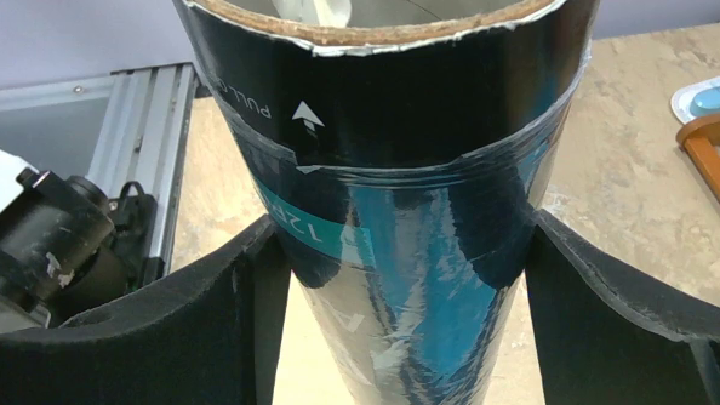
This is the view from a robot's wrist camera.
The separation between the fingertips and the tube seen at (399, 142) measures 8.4 centimetres.
